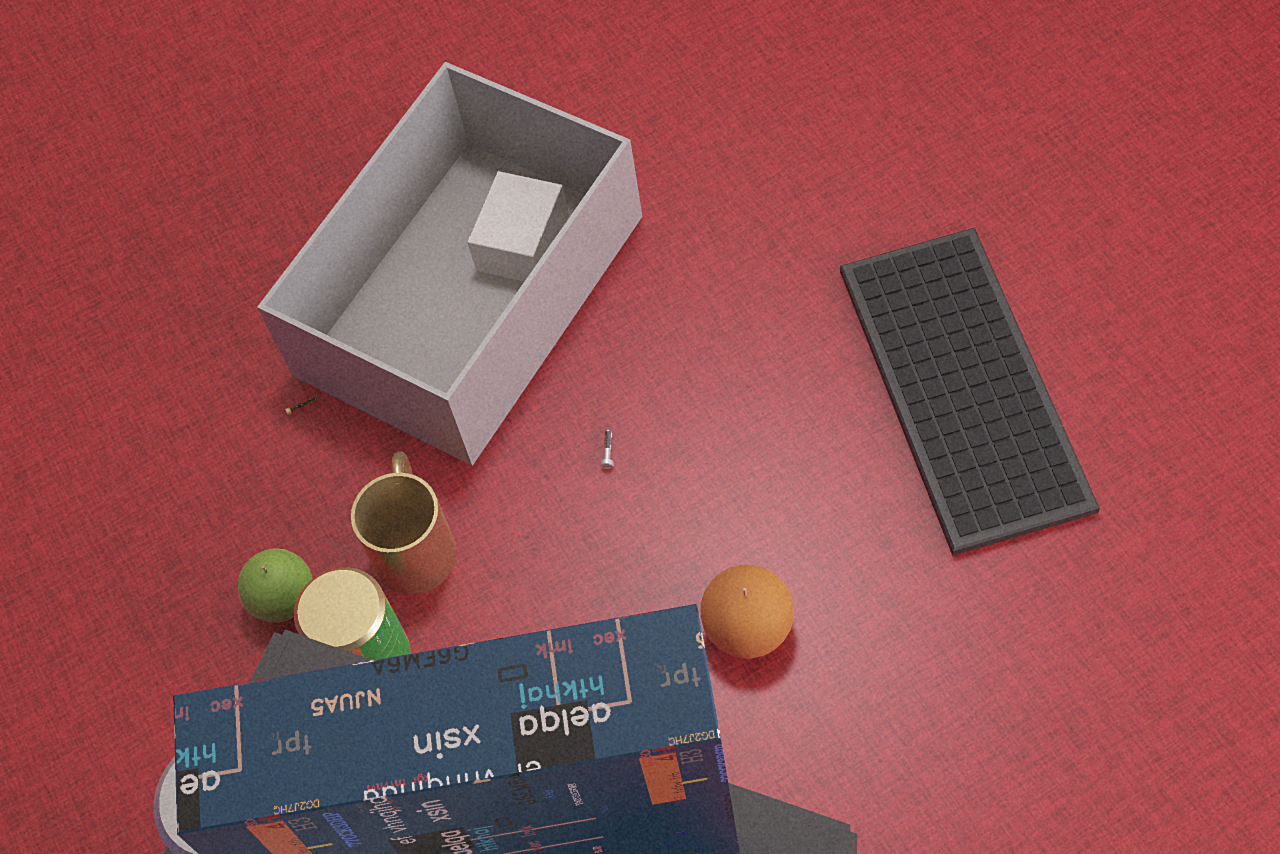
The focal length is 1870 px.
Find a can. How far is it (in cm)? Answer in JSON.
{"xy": [350, 615], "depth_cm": 148.5}
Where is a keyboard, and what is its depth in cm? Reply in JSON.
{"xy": [967, 392], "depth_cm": 163.4}
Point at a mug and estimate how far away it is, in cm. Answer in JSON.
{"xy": [401, 523], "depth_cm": 163.9}
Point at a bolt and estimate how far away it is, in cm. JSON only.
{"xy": [607, 452], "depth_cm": 164.9}
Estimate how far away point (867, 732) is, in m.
1.51
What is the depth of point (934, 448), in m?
1.61
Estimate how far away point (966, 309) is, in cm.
167.7
